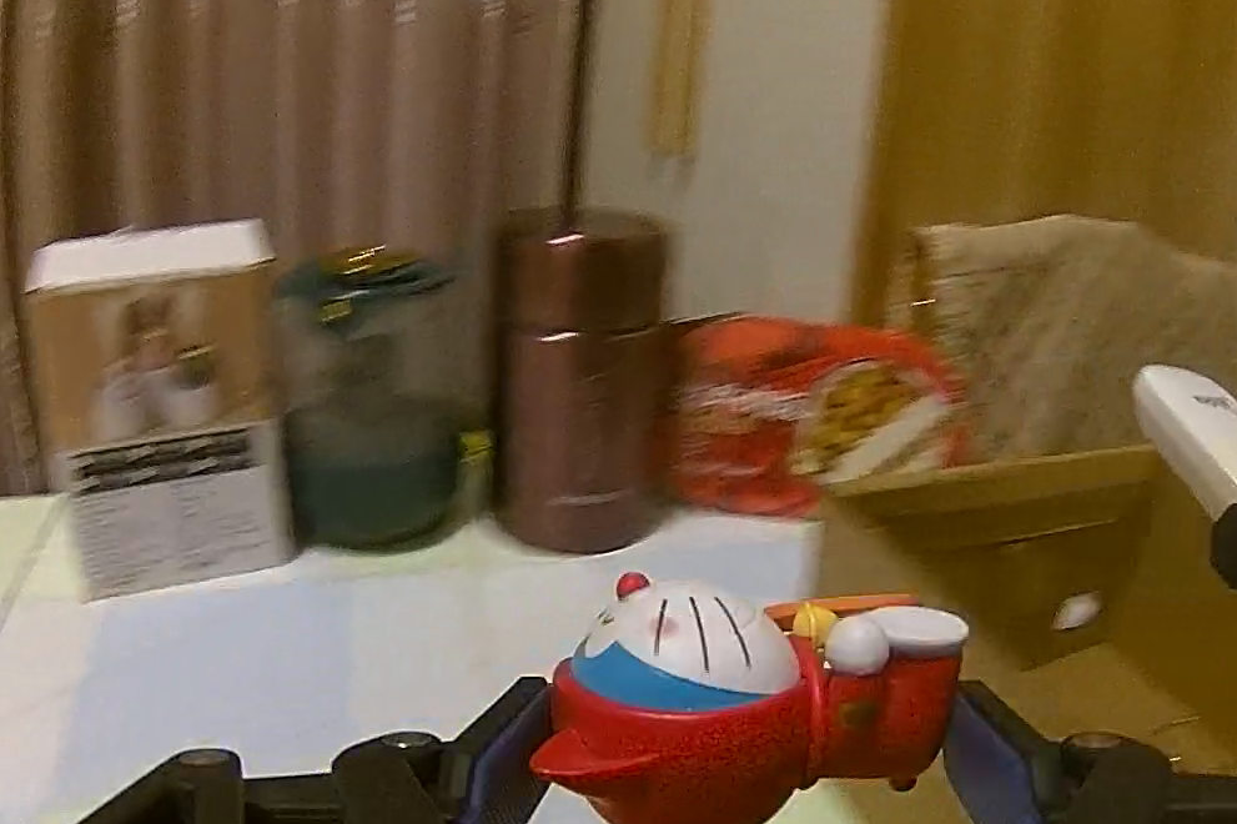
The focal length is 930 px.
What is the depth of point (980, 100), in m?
0.692
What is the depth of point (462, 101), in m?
1.289
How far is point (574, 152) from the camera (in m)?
1.349
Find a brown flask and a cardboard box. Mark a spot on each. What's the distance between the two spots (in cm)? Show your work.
Brown flask: pixel (581, 284), depth ≈ 50.3 cm
Cardboard box: pixel (151, 328), depth ≈ 40.0 cm
Offset across the image ≈ 21.4 cm
Depth offset = 50.3 − 40.0 = 10.3 cm
Total distance = √(offset across the image² + depth offset²) = √(21.4² + 10.3²) = 23.7 cm
